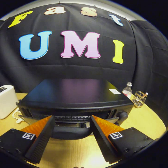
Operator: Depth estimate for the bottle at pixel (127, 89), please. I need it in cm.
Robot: 38.5 cm.
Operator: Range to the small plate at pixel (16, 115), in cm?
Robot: 23.9 cm.
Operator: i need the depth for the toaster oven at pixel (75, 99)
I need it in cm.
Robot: 17.9 cm.
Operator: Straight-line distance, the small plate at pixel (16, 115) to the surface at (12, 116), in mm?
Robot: 38 mm.
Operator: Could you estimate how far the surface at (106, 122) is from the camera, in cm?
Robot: 11.2 cm.
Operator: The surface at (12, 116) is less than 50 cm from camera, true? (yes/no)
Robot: Yes.
